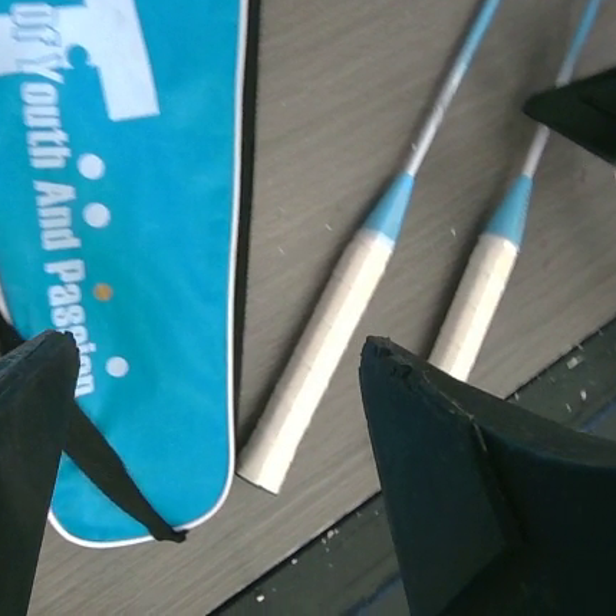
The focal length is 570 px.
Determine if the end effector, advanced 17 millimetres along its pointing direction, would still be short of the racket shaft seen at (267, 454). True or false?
True.
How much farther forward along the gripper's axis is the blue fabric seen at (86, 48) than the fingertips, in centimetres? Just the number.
17.7
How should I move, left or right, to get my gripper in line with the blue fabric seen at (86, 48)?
left
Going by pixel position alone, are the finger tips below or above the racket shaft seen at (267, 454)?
Above.
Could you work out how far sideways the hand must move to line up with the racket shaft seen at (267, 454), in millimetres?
25 right
